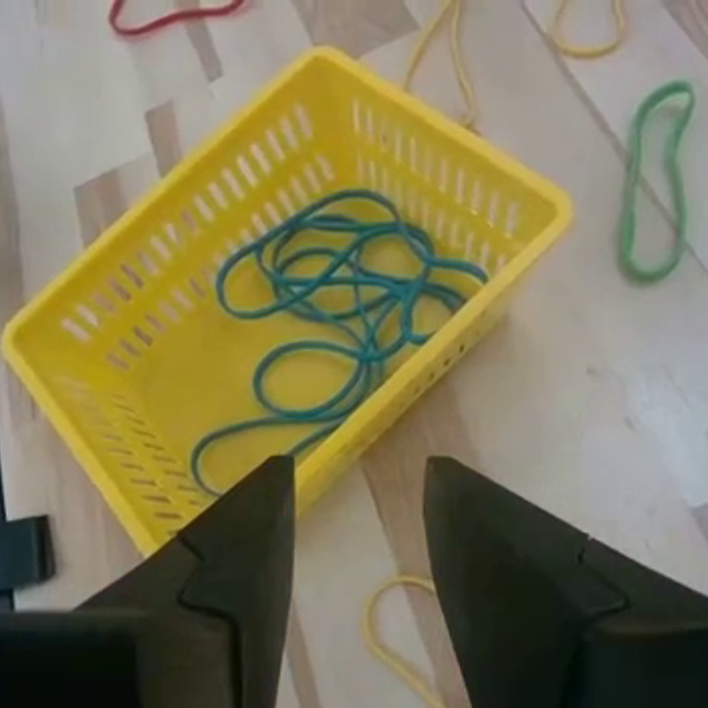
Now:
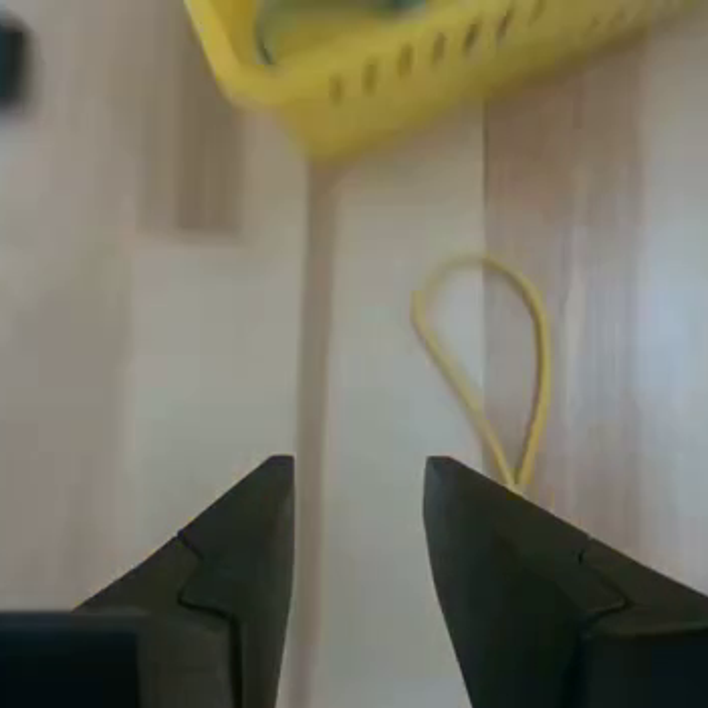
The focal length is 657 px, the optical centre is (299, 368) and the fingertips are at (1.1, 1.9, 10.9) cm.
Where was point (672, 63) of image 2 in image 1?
[475, 392]
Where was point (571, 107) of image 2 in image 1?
[419, 446]
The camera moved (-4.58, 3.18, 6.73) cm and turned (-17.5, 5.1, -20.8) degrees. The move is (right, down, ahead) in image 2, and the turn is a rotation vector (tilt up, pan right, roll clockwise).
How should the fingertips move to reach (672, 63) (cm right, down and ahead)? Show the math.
In image 1: (475, 392)
Lens distortion: small
With the camera's turn undone = (475, 392) rotated by (17.5, -5.1, 20.8) degrees = (434, 245)
Disparity in x = 434 - 672 = -238 px
Pixels from centre = 434 - 299 = 135 px
Depth = (focal length * move right - pixels from centre * move ahead) / disparity = (657 * (-4.58) - 135 * 6.73) / (-238) = (-3009.06 - 908.55) / (-238) = -3917.61 / (-238) = 16.5 cm
Right of the camera ≈ 9.5 cm
Down from the camera ≈ -7.8 cm
From the fingertips = (right, down, depth) - fingertips = (9.5, -7.8, 16.5) - (1.1, 1.9, 10.9) = (8.4, -9.7, 5.6) cm
Would the fingertips close on that exact spot? no
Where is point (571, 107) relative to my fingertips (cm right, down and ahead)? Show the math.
In image 1: (419, 446)
Lens distortion: small
With the camera's turn undone = (419, 446) rotated by (17.5, -5.1, 20.8) degrees = (361, 275)
Disparity in x = 361 - 571 = -210 px
Pixels from centre = 361 - 299 = 62 px
Depth = (focal length * move right - pixels from centre * move ahead) / disparity = (657 * (-4.58) - 62 * 6.73) / (-210) = (-3009.06 - 417.26) / (-210) = -3426.32 / (-210) = 16.3 cm
Right of the camera = (x - centre x) * depth / focal length = (571 - 299) * 16.3 / 657 = 6.7 cm
Down from the camera = (y - centre y) * depth / focal length = (107 - 368) * 16.3 / 657 = -6.5 cm
From the fingertips = (right, down, depth) - fingertips = (6.7, -6.5, 16.3) - (1.1, 1.9, 10.9) = (5.6, -8.4, 5.4) cm
Would the fingertips close on that exact spot? no
